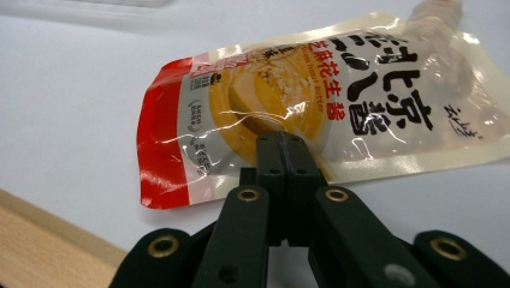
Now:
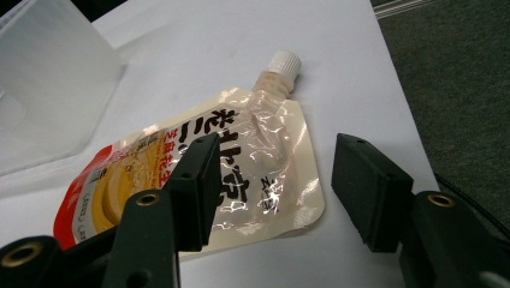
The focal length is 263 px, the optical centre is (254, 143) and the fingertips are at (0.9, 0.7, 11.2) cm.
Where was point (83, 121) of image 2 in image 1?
out of view
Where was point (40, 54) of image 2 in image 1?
out of view
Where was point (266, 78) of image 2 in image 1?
[437, 5]
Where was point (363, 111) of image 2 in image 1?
out of view
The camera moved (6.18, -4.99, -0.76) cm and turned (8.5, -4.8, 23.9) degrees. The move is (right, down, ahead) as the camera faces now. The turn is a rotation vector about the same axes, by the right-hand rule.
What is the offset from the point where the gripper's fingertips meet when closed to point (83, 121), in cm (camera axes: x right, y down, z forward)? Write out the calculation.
In image 1: out of view, so can't triangulate
Depth ≈ 23.5 cm
Right of the camera ≈ -15.5 cm
Down from the camera ≈ -2.0 cm
Offset = (right, down, depth) - fingertips = (-15.5, -2.0, 23.5) - (0.9, 0.7, 11.2) = (-16.4, -2.7, 12.3) cm
Is that point where the fingertips would close? no
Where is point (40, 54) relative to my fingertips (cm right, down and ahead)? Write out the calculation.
In image 1: out of view, so can't triangulate
Depth ≈ 20.7 cm
Right of the camera ≈ -17.1 cm
Down from the camera ≈ -7.1 cm
Offset = (right, down, depth) - fingertips = (-17.1, -7.1, 20.7) - (0.9, 0.7, 11.2) = (-18.0, -7.8, 9.5) cm
Is that point where the fingertips would close? no
